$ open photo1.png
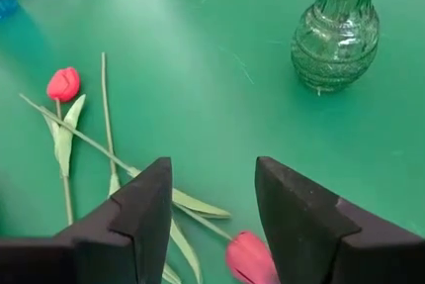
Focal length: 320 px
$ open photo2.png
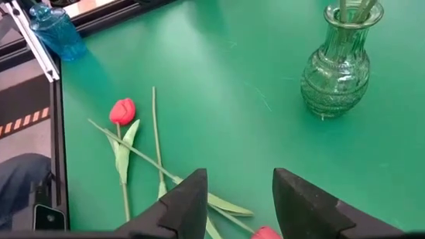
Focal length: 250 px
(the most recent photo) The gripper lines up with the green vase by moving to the right.
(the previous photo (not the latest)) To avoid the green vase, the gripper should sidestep left.
